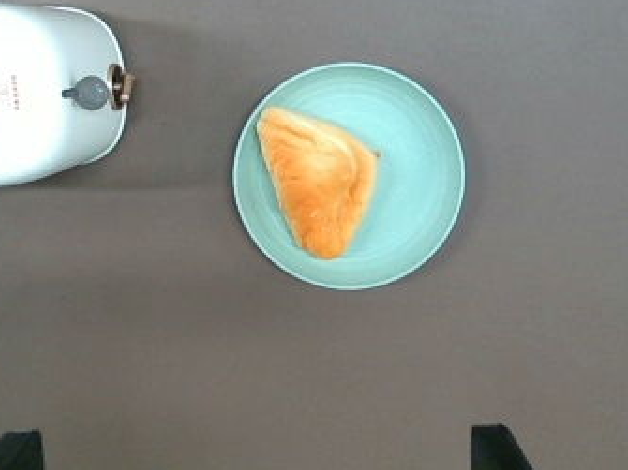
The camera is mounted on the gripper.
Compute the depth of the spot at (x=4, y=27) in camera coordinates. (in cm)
That's 46.2 cm.
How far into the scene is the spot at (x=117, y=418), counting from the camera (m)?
That's 0.709 m.
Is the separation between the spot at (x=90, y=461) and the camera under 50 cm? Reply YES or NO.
NO
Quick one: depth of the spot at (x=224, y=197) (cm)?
Its depth is about 65.2 cm.
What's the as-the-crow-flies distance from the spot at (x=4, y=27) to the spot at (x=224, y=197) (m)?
About 0.248 m.
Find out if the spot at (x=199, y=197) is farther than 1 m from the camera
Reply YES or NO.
NO
